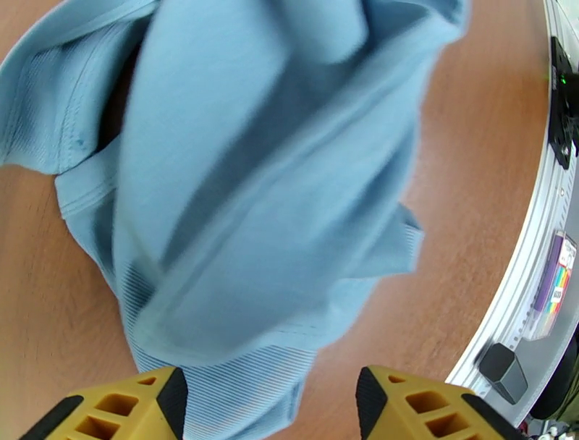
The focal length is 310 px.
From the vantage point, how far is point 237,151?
102 mm

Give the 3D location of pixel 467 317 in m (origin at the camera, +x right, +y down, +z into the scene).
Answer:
(0.160, 0.074, 0.208)

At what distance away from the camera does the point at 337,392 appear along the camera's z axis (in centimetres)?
18.7

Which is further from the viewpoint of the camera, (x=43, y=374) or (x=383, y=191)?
(x=43, y=374)

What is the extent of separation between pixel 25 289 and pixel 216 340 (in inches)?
4.75

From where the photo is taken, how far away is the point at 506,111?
0.581 ft

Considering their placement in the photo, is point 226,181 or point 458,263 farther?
point 458,263

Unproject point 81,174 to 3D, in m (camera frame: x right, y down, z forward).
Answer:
(-0.084, -0.024, 0.111)

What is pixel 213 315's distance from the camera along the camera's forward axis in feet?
0.34

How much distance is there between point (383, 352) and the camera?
0.619 ft

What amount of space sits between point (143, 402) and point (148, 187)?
0.224ft

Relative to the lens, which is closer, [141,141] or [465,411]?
[465,411]

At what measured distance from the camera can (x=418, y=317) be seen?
19.0 centimetres

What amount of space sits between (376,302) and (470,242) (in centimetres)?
8.9

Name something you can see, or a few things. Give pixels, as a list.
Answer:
- shirt [261, 181]

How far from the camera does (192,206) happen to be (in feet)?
0.34

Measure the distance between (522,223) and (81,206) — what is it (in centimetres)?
32.9

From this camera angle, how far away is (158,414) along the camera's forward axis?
0.212ft
